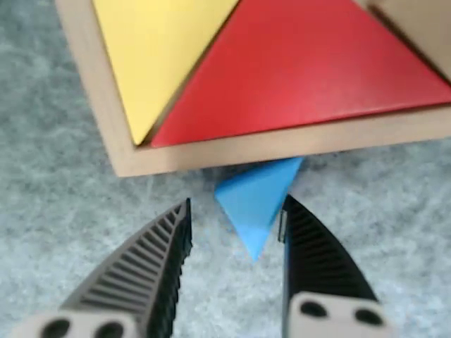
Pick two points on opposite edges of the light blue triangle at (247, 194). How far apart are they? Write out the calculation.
True span ≈ 2.4 cm
Endpoints: (221, 183), (278, 209)
Apparent span = √((278 − 221)² + (209 − 183)²) = 63 px
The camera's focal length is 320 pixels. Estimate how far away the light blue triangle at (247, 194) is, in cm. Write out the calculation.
Distance from the camera = focal length × true span ÷ apparent span = 320 × 2.4 ÷ 63 = 12.2 cm
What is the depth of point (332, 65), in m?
0.098
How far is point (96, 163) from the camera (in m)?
0.126
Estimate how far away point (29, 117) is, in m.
0.120
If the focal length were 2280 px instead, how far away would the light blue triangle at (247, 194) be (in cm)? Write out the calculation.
Distance from the camera = focal length × true span ÷ apparent span = 2280 × 2.4 ÷ 63 = 86.9 cm
